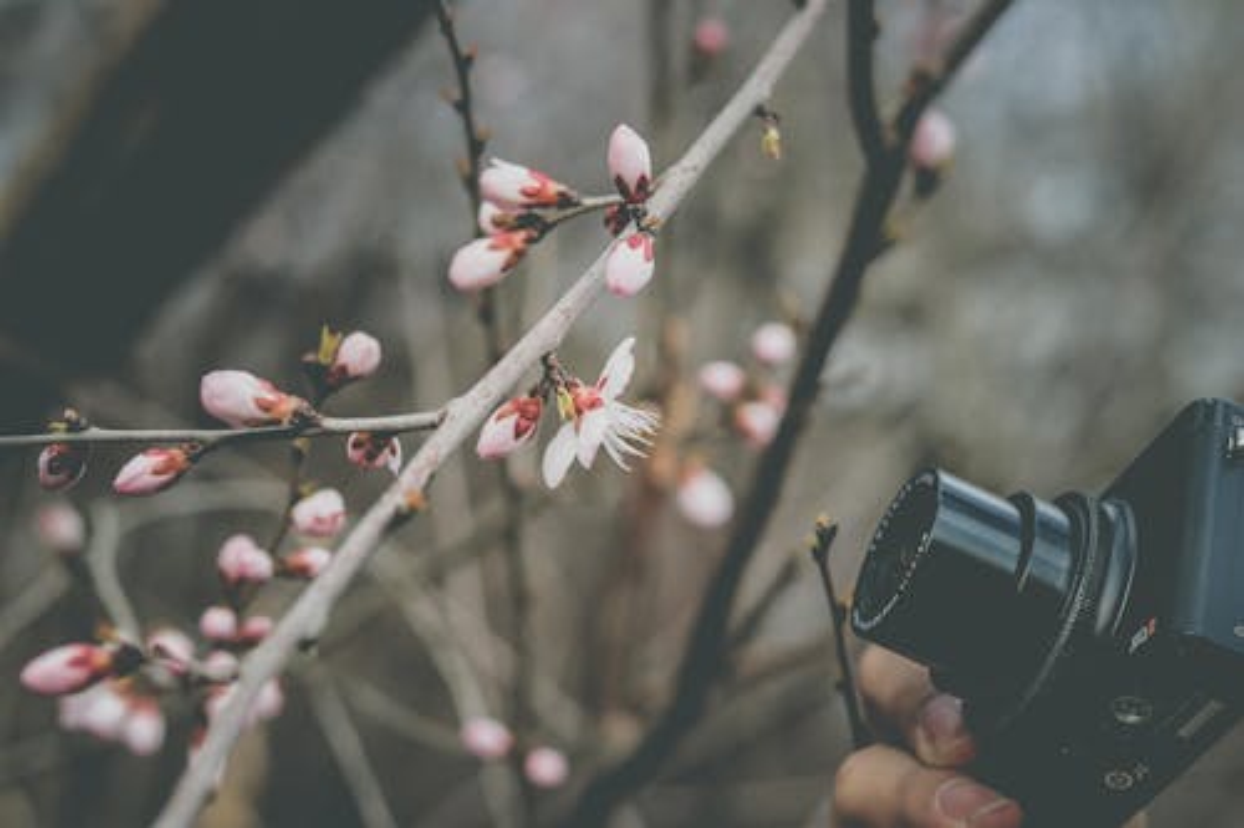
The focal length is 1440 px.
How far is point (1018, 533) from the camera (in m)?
0.276
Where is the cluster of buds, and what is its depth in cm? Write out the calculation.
Position in the image: (538, 215)
Opposite edges: (454, 254), (650, 195)
Size in pixels = sqrt((650 - 454)**2 + (254 - 195)**2) = 205 px
Real size ~ 3.7 cm
Depth = focal length * real size / size in pixels = 1440 * 3.7 / 205 = 26.0 cm
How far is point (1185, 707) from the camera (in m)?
0.253
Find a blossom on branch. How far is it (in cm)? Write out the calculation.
Position in the image: (598, 421)
Opposite edges: (553, 486), (633, 339)
Size in pixels = sqrt((633 - 553)**2 + (486 - 339)**2) = 167 px
Real size ~ 3.0 cm
Depth = focal length * real size / size in pixels = 1440 * 3.0 / 167 = 25.9 cm
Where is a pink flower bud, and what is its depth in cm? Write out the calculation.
Position in the image: (247, 399)
Opposite edges: (200, 389), (304, 409)
Size in pixels = sqrt((304 - 200)**2 + (409 - 389)**2) = 106 px
Real size ~ 1.9 cm
Depth = focal length * real size / size in pixels = 1440 * 1.9 / 106 = 25.8 cm
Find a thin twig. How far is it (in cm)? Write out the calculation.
Position in the image: (839, 632)
Opposite edges: (819, 520), (859, 747)
Size in pixels = sqrt((859 - 819)**2 + (747 - 520)**2) = 230 px
Real size ~ 4.3 cm
Depth = focal length * real size / size in pixels = 1440 * 4.3 / 230 = 26.9 cm
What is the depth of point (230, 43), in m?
0.418
